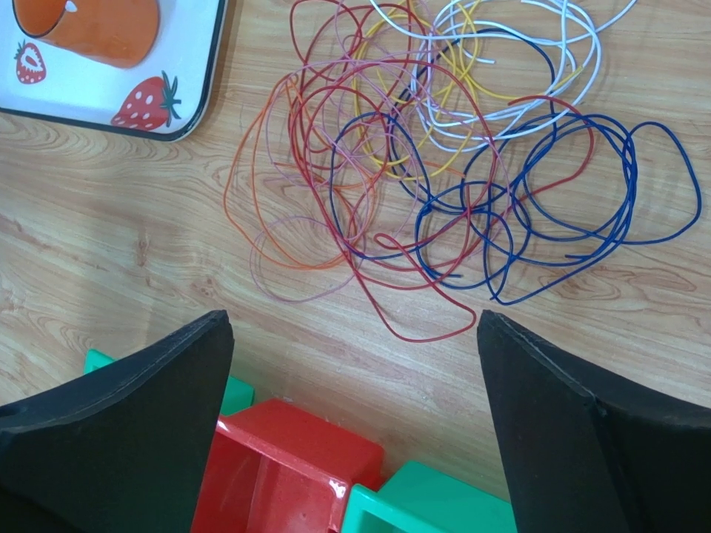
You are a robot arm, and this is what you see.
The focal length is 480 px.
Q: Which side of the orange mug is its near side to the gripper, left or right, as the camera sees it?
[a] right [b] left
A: a
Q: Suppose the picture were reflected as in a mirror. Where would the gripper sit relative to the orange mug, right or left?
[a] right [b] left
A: b
